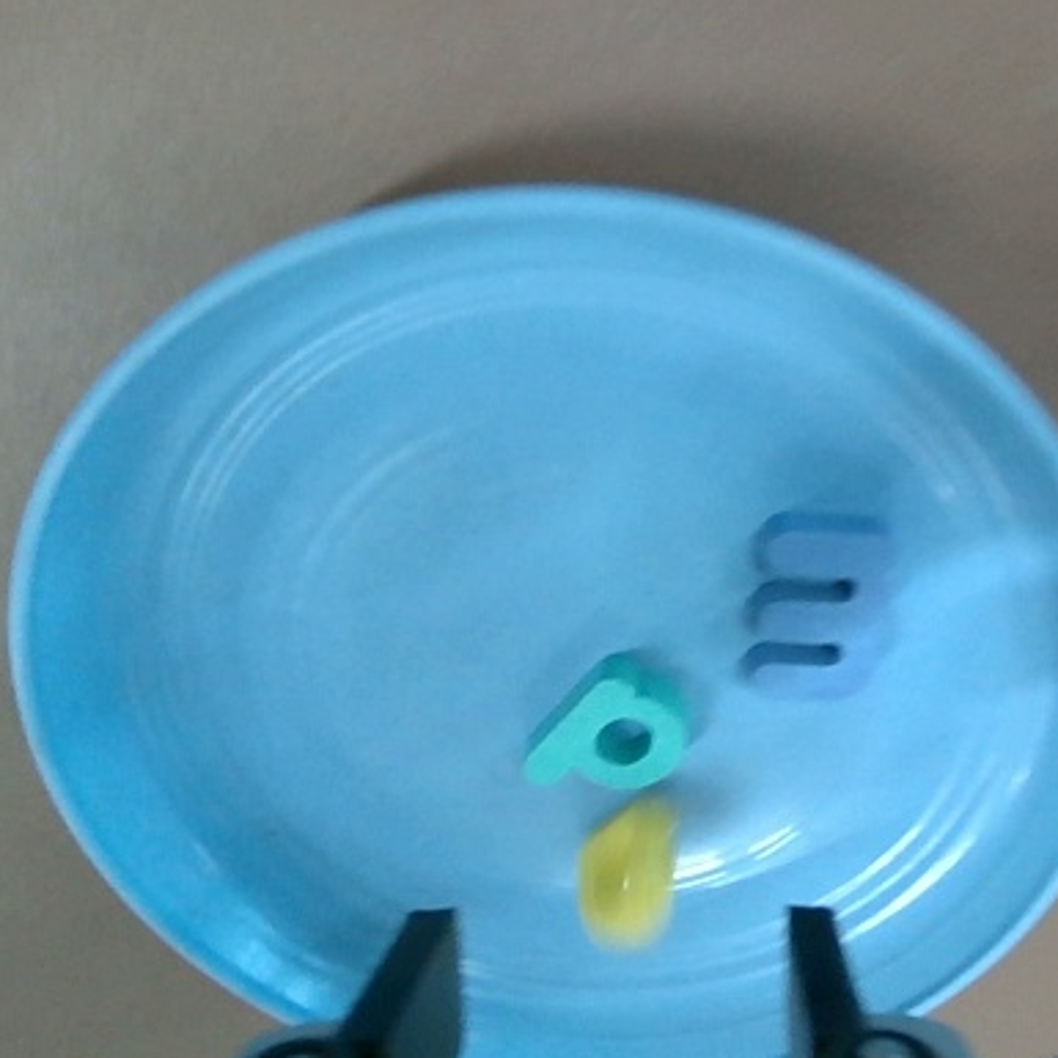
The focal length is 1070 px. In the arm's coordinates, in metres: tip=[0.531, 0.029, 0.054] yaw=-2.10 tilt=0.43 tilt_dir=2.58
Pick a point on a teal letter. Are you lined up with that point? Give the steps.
Teal letter: pixel (611, 726)
Where the gripper would land: (639, 750)
Offset right in the image ≈ -0.006 m
Offset up in the image ≈ 0.002 m
Image right, in the arm's axes = (cos(yaw), sin(yaw)) = (cos(-2.10), sin(-2.10)) = (-0.505, -0.863)
Image up, in the arm's axes = (-sin(yaw), cos(yaw)) = (0.863, -0.505)
Move = offset right * image right + offset up * image up = -0.006 * (-0.505, -0.863) + 0.002 * (0.863, -0.505) = (0.005, 0.004) m
New position = tip + move = (0.531, 0.029) + (0.005, 0.004) = (0.536, 0.033) m
Length of the move = sqrt(0.005^2 + 0.004^2) = 0.006 m
Lined up (within 0.02 m)? 0.006 < 0.02, so yes
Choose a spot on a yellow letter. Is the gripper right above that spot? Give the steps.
Yellow letter: pixel (627, 872)
Where the gripper would land: (639, 750)
Offset right in the image ≈ -0.004 m
Offset up in the image ≈ -0.029 m
Image right, in the arm's axes = (cos(yaw), sin(yaw)) = (cos(-2.10), sin(-2.10)) = (-0.505, -0.863)
Image up, in the arm's axes = (-sin(yaw), cos(yaw)) = (0.863, -0.505)
Move = offset right * image right + offset up * image up = -0.004 * (-0.505, -0.863) + (-0.029) * (0.863, -0.505) = (-0.023, 0.018) m
New position = tip + move = (0.531, 0.029) + (-0.023, 0.018) = (0.508, 0.047) m
Length of the move = sqrt((-0.023)^2 + 0.018^2) = 0.029 m
Lined up (within 0.02 m)? 0.029 >= 0.02, so no
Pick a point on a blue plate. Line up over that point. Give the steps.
Blue plate: pixel (298, 490)
Where the gripper would land: (639, 750)
Offset right in the image ≈ -0.058 m
Offset up in the image ≈ 0.054 m
Image right, in the arm's axes = (cos(yaw), sin(yaw)) = (cos(-2.10), sin(-2.10)) = (-0.505, -0.863)
Image up, in the arm's axes = (-sin(yaw), cos(yaw)) = (0.863, -0.505)
Move = offset right * image right + offset up * image up = -0.058 * (-0.505, -0.863) + 0.054 * (0.863, -0.505) = (0.076, 0.023) m
New position = tip + move = (0.531, 0.029) + (0.076, 0.023) = (0.607, 0.052) m
Length of the move = sqrt(0.076^2 + 0.023^2) = 0.079 m
Lined up to begin with (within 0.02 m)? 0.079 >= 0.02, so no
